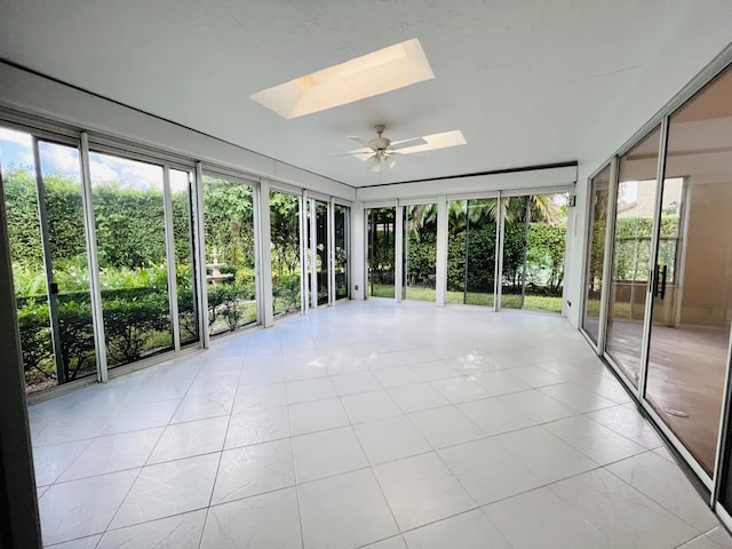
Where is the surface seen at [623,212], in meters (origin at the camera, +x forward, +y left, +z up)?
(3.20, -2.79, 0.67)

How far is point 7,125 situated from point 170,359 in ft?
8.83

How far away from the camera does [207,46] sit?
84.4 inches

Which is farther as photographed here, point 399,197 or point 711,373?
point 399,197

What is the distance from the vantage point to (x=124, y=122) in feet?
9.93

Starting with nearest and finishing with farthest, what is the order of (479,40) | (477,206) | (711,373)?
(479,40)
(711,373)
(477,206)

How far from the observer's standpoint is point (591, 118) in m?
3.34

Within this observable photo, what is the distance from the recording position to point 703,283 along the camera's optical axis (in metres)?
2.57

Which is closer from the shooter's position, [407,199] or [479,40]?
[479,40]

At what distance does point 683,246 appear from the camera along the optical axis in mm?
2582

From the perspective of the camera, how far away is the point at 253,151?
4.48 m

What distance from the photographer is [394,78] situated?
105 inches

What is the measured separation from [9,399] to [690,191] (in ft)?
13.8

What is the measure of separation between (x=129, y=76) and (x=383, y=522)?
3.75 metres

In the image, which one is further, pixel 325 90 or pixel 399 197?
pixel 399 197

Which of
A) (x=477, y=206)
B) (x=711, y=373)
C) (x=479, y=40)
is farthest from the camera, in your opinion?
(x=477, y=206)

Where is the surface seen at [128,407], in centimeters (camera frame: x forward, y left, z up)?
(260, 208, -117)

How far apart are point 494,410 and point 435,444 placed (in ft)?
2.43

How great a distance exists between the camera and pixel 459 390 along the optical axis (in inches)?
112

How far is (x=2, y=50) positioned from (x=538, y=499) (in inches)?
182

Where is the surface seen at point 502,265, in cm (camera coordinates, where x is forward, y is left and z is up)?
(621, -287, 18)

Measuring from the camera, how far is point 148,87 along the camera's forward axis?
269cm

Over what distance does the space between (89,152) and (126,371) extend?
7.69 ft
